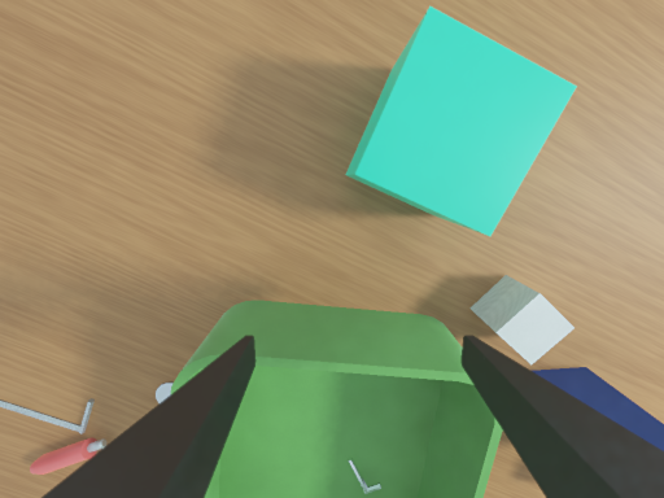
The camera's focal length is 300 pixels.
Find out if the cube located at (x=458, y=123) is farther than 10 inches from the camera
Answer in JSON. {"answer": false}
What is the depth value of the plug located at (x=66, y=455)? [inches] Answer in JSON. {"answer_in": 7.7}
Which is the more faraway one, the hex key located at (x=361, y=479) or the spot at (x=179, y=78)? Answer in JSON. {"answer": "hex key located at (x=361, y=479)"}
From where this photo was taken, how far away is the bin located at (x=345, y=411)? [inches] Answer in JSON. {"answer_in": 7.9}
Find the depth of the spot at (x=577, y=311). [inches] Answer in JSON. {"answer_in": 7.4}
depth from camera for the spot at (x=411, y=144)
[inches] Answer in JSON. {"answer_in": 4.2}
